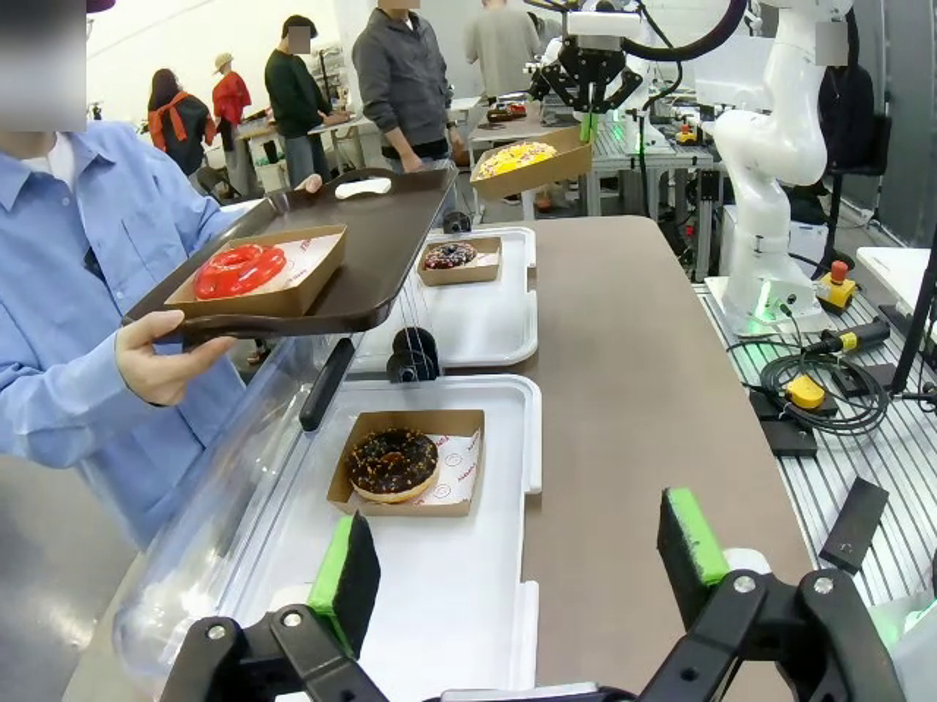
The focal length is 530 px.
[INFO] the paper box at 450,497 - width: 14.6 centimeters
